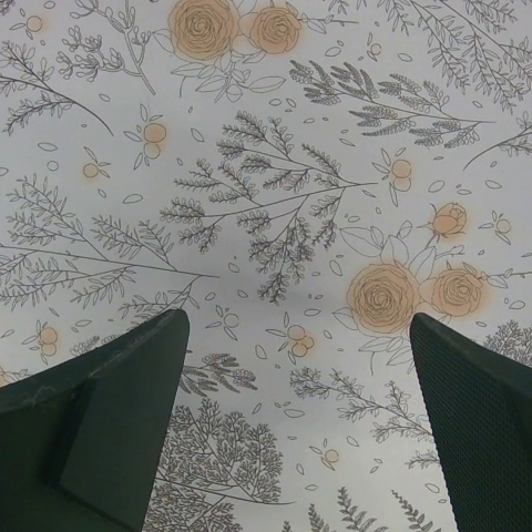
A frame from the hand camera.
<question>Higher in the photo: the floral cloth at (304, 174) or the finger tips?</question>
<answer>the floral cloth at (304, 174)</answer>
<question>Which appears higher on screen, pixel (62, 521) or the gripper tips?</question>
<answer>the gripper tips</answer>
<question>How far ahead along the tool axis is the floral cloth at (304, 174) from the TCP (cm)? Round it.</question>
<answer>11 centimetres</answer>
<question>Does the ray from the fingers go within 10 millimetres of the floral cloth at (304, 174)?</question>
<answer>no</answer>
